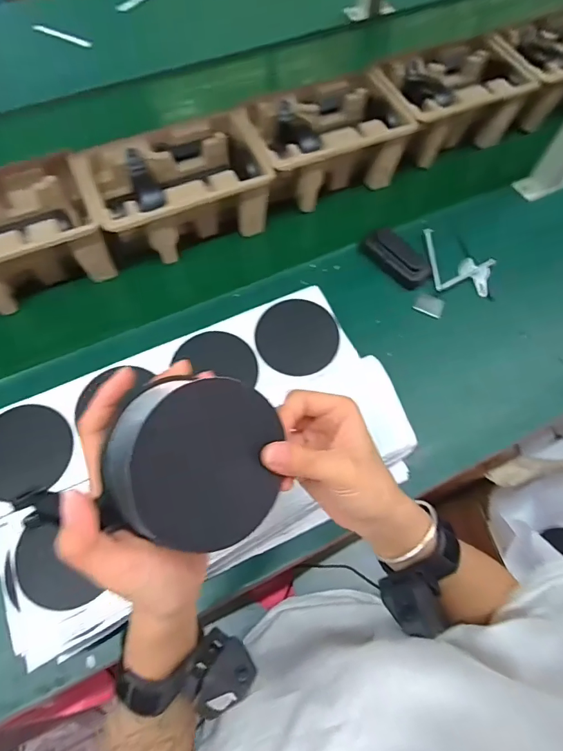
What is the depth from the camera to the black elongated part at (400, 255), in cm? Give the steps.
Edge pixels: (368, 234), (426, 281)
Physical span across the line of sight ≈ 10.5 cm
Span in pixels = sqrt((426 - 368)^2 + (281 - 234)^2) = 75 px
Focal length ≈ 420 px
Depth = focal length * physical span / span in pixels = 420 * 10.5 / 75 = 58.8 cm
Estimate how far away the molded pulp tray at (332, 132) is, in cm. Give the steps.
Edge pixels: (270, 160), (413, 114)
Physical span across the line of sight ≈ 22.6 cm
Span in pixels = sqrt((413 - 270)^2 + (160 - 114)^2) = 150 px
Depth = focal length * physical span / span in pixels = 420 * 22.6 / 150 = 63.3 cm
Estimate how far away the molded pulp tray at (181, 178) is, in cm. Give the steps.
Edge pixels: (90, 214), (270, 163)
Physical span across the line of sight ≈ 26.3 cm
Span in pixels = sqrt((270 - 90)^2 + (214 - 163)^2) = 187 px
Depth = focal length * physical span / span in pixels = 420 * 26.3 / 187 = 59.1 cm
